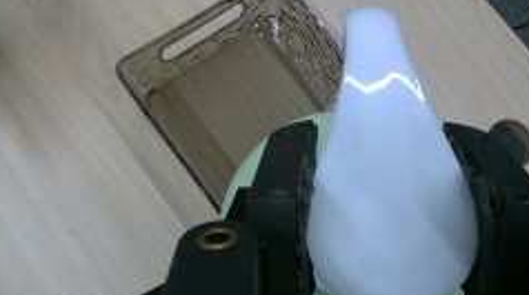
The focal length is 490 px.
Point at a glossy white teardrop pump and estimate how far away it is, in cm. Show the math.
Location: (392, 216)
Edge pixels: (322, 151), (459, 169)
Size in the image = sqrt((459 - 322)^2 + (169 - 151)^2) = 138 px
Physical size: about 2.6 cm
Distance from the camera = focal length * physical size / size in the image = 490 * 2.6 / 138 = 9.2 cm
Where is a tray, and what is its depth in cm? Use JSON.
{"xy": [221, 85], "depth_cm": 45.2}
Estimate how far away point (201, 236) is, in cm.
7.1
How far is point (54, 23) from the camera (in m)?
0.450
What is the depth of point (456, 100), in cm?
47.9
